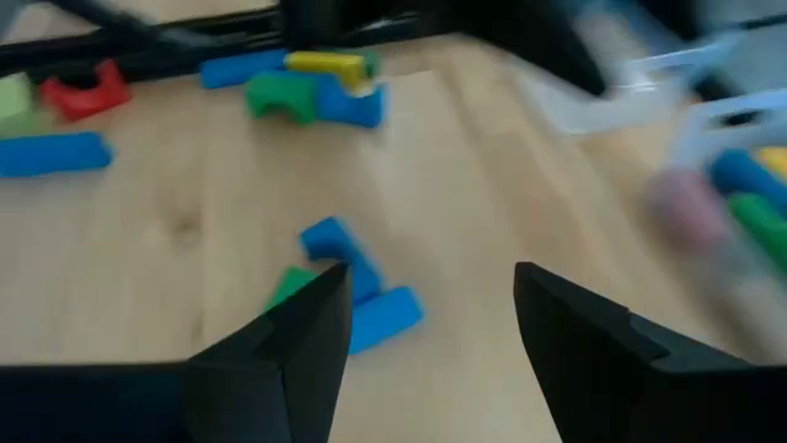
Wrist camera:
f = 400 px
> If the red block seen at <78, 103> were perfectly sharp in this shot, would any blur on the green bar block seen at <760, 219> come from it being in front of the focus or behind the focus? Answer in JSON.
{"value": "in front of the focus"}
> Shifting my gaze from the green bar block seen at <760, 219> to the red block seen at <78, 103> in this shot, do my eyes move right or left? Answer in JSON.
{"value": "left"}
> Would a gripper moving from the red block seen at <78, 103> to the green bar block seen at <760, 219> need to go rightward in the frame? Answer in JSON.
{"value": "yes"}
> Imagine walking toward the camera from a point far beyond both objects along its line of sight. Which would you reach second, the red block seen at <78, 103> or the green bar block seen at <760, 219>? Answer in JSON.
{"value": "the green bar block"}
